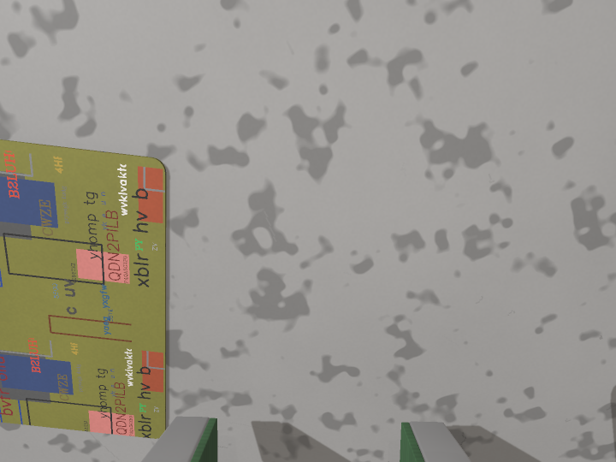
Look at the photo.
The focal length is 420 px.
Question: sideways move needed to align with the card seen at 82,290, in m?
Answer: left 0.060 m

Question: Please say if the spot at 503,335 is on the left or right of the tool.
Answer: right

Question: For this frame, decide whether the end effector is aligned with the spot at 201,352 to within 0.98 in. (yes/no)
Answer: no

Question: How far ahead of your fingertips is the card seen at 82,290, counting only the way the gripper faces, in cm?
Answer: 0.9 cm

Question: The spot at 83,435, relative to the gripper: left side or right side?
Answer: left

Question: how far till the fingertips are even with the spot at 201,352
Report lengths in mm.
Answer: 13 mm

